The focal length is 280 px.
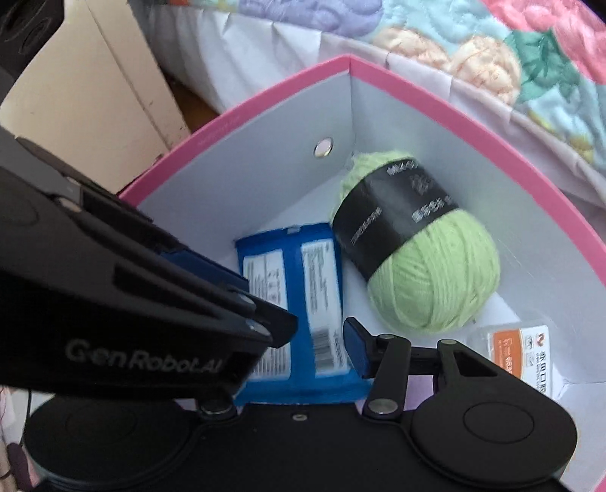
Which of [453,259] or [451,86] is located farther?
[451,86]

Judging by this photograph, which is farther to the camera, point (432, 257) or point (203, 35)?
point (203, 35)

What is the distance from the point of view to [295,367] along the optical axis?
15.7 centimetres

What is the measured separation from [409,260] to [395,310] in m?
0.03

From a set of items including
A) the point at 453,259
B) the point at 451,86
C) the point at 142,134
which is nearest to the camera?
the point at 453,259

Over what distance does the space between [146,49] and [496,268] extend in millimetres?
330

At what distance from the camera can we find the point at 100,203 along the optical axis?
0.09 metres

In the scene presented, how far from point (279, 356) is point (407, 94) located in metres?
0.17

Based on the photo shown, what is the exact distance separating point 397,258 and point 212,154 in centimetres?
11.6

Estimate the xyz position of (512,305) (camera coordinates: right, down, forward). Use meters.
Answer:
(0.150, 0.032, 0.154)

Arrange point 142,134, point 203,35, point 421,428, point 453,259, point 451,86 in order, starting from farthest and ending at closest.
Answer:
point 142,134 → point 203,35 → point 451,86 → point 453,259 → point 421,428

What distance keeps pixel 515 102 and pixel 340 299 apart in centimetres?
17.4

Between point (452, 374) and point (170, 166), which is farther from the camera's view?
point (170, 166)

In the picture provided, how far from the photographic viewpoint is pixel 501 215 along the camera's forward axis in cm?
12.6

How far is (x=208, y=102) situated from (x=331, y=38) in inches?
8.02

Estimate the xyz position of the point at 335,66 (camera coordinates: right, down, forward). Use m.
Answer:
(0.023, -0.122, 0.146)

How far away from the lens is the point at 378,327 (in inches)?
7.06

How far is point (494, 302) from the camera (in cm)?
16.6

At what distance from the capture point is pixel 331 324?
164mm

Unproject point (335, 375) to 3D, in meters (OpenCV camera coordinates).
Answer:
(0.021, 0.065, 0.149)

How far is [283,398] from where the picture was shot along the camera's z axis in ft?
0.49

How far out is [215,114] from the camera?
0.32 m

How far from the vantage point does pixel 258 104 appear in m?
0.14
